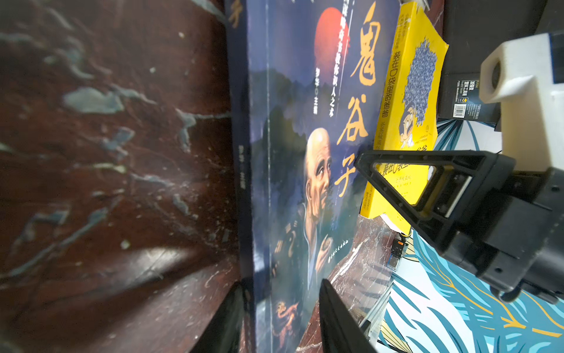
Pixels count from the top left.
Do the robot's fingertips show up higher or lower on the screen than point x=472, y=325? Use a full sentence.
In the photo, the robot's fingertips appear higher than point x=472, y=325.
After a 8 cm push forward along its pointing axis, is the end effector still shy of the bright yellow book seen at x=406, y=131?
Yes
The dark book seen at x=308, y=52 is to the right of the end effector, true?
Yes
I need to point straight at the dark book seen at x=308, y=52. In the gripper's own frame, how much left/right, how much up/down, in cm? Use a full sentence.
To line the gripper up with the dark book seen at x=308, y=52 in its own frame, it should move 1.3 cm right and 9.5 cm up.
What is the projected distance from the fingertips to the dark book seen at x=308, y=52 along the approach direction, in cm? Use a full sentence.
Measured along the approach axis, the fingertips are short of the dark book seen at x=308, y=52 by 4.3 cm.
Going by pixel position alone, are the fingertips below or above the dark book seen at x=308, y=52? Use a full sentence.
In the photo, the fingertips are below the dark book seen at x=308, y=52.
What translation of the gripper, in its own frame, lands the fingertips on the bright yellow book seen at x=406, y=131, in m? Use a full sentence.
The TCP reaches the bright yellow book seen at x=406, y=131 after a tool-frame translation of 0.160 m right, 0.021 m up and 0.187 m forward.
